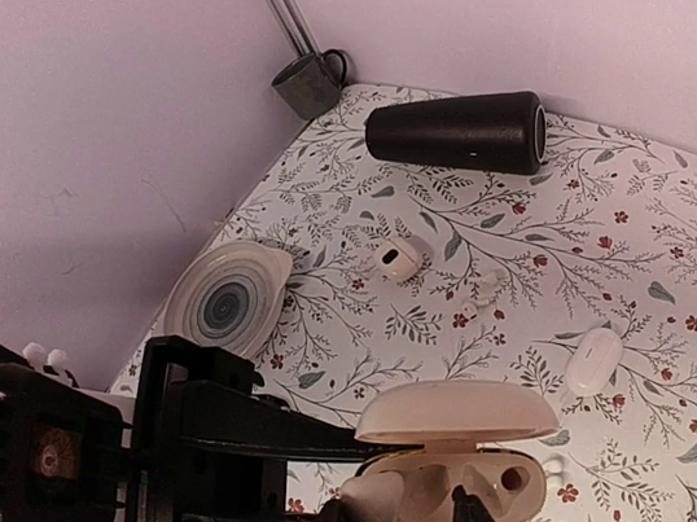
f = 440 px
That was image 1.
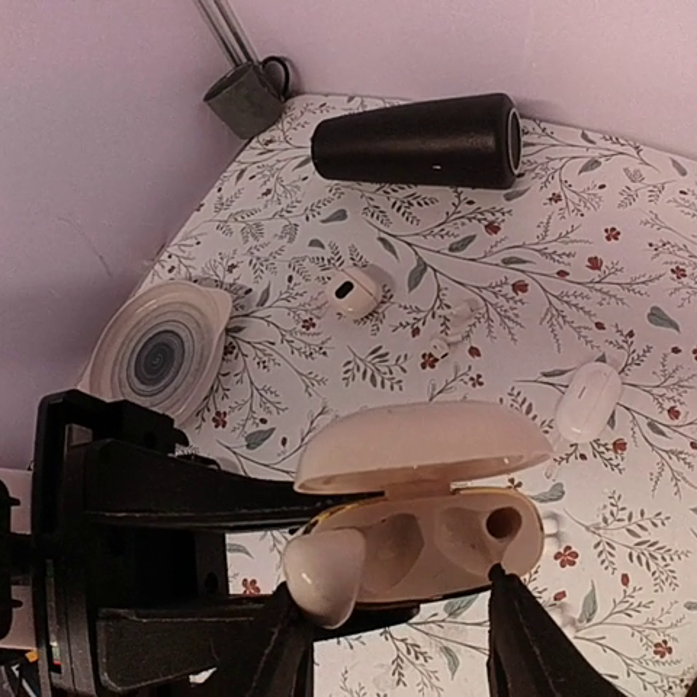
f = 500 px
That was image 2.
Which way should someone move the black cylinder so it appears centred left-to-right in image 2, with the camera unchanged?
left

